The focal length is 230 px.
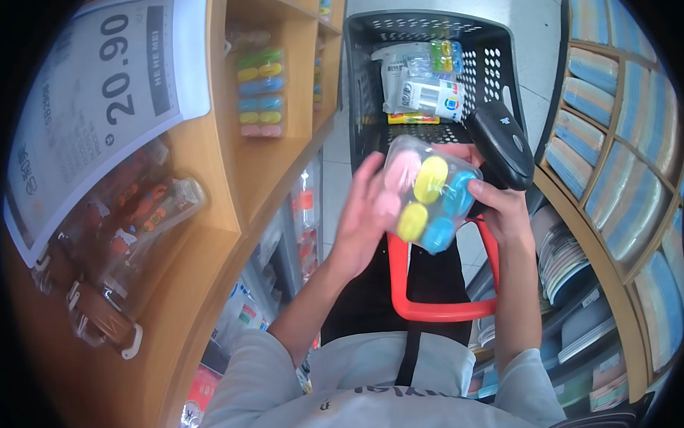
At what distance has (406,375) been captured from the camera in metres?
0.340

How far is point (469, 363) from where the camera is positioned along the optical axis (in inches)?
15.59

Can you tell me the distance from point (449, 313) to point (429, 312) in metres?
0.038

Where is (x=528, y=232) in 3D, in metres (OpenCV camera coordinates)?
(0.227, 0.019, 0.209)

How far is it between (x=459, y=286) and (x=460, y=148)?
1.497ft

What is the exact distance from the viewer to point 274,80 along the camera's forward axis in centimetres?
45.1

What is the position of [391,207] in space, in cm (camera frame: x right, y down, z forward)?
(6.0, -0.8, 27.2)

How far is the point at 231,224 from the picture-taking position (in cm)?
28.7

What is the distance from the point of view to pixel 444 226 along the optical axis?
0.827ft

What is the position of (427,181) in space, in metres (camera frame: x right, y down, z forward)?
(0.092, -0.036, 0.233)

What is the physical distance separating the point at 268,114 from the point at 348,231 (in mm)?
388

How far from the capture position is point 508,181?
0.601ft

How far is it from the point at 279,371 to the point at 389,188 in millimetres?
284

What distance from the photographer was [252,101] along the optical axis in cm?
47.1

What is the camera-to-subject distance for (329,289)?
0.300 metres

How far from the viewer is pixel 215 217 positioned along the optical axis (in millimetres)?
287

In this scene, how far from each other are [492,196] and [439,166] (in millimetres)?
64

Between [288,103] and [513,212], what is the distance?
56.0cm
